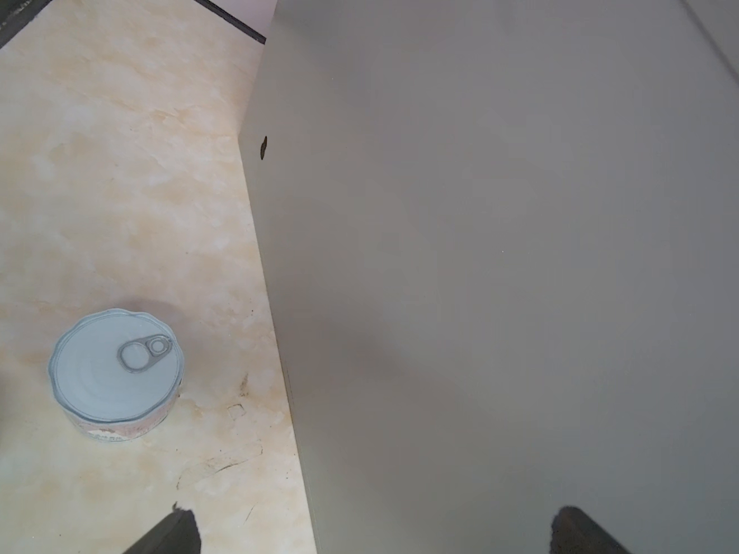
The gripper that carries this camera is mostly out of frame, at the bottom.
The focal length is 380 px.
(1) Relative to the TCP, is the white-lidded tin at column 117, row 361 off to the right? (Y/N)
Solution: N.
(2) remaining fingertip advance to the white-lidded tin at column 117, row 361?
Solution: 14.8 cm.
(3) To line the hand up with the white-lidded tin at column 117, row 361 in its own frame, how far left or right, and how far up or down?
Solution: Left 16.4 cm / down 4.6 cm.
